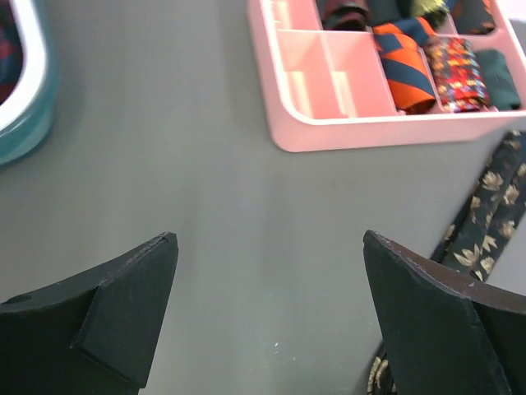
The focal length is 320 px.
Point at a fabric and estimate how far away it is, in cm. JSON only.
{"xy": [455, 69], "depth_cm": 33.8}
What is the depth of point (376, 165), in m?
0.382
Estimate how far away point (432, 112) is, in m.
0.346
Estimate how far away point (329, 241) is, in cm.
34.3
